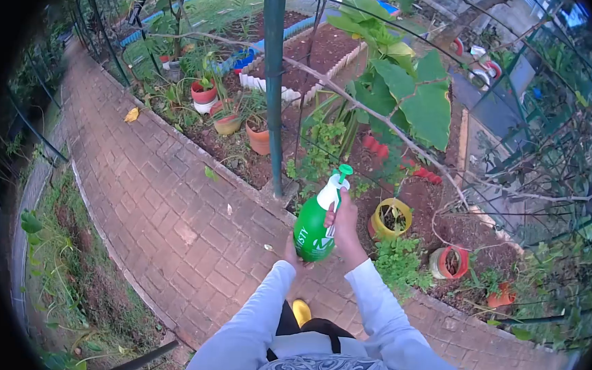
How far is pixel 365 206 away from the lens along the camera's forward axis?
1.502m

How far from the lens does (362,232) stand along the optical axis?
1.430 metres

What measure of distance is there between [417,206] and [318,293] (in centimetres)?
99.3

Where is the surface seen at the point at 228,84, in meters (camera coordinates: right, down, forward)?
(-0.738, -1.076, 1.998)

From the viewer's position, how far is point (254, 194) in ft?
4.663

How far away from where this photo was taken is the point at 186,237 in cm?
126.7

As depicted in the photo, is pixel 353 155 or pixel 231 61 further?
pixel 231 61

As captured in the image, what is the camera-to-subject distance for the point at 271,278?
44.6cm

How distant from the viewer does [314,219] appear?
1.768 ft

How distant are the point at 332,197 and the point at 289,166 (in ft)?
1.536

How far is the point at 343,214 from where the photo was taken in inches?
16.26

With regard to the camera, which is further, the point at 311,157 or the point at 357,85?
the point at 311,157

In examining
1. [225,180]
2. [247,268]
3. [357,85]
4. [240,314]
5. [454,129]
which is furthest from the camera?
[454,129]

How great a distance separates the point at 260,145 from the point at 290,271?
4.235 ft

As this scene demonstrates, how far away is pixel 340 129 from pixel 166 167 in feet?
4.654

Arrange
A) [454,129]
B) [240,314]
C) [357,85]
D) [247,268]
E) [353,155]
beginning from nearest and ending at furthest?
[240,314]
[357,85]
[247,268]
[353,155]
[454,129]

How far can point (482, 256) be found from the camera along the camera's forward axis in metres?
1.283

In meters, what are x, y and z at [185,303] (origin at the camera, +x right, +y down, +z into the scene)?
(-0.720, 0.746, 1.056)

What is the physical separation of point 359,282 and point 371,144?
4.928ft

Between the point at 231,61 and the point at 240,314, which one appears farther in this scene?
the point at 231,61

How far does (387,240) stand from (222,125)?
1450mm

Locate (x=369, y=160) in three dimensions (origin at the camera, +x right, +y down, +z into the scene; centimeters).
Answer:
(60.5, -20.7, 165.3)

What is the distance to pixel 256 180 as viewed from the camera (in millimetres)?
1494
